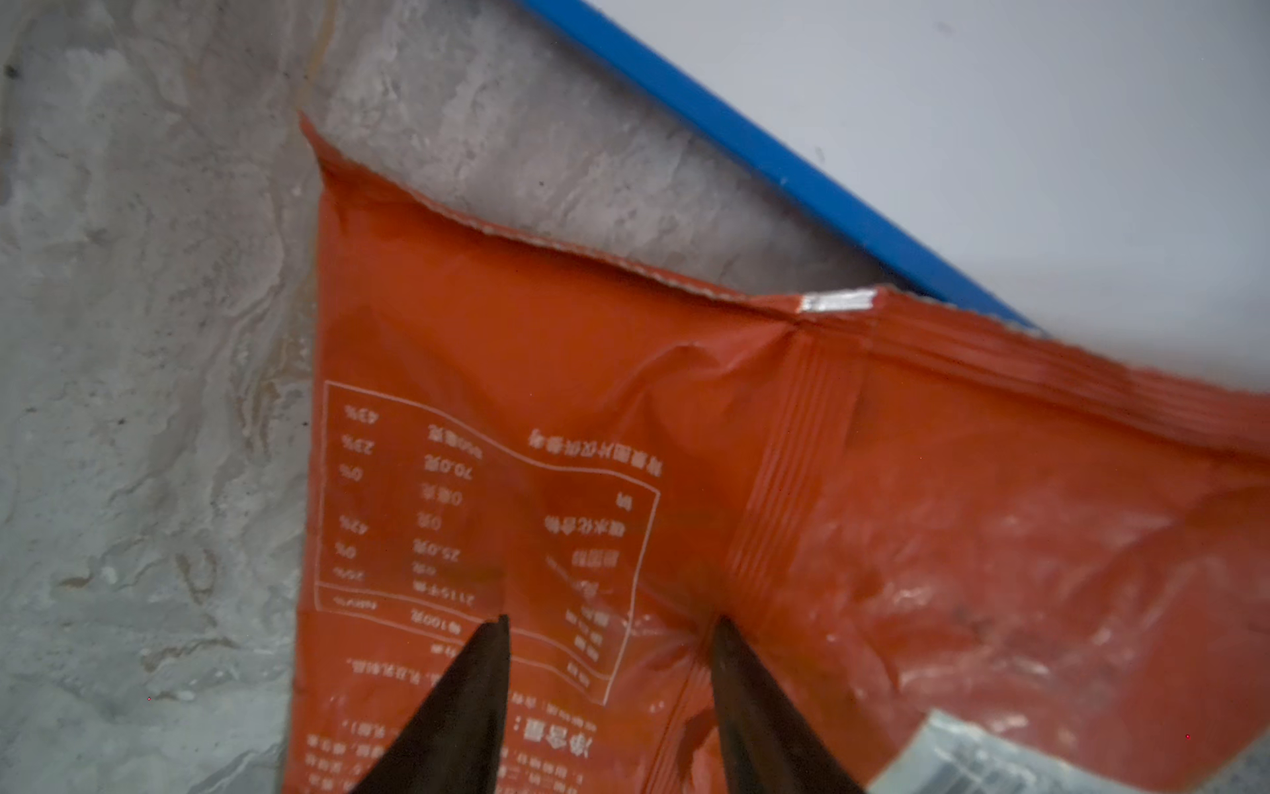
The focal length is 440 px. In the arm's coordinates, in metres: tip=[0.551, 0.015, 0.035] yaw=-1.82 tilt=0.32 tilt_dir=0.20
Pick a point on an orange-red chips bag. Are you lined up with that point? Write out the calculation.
Orange-red chips bag: at (632, 417)
Spot straight below the gripper: (614, 635)
Gap right in the image ≈ 0.004 m
Gap up in the image ≈ 0.046 m
Image right, in the arm's axes = (cos(yaw), sin(yaw)) = (cos(-1.82), sin(-1.82)) = (-0.247, -0.969)
Image up, in the arm's axes = (-sin(yaw), cos(yaw)) = (0.969, -0.247)
Move = gap right · image right + gap up · image up = 0.004 · (-0.247, -0.969) + 0.046 · (0.969, -0.247) = (0.044, -0.015) m
New position = tip + move = (0.551, 0.015) + (0.044, -0.015) = (0.595, 0.000) m
Length of the move = √(0.044² + (-0.015)²) = 0.046 m
Lined up (within 0.02 m)? 0.046 ≥ 0.02, so no
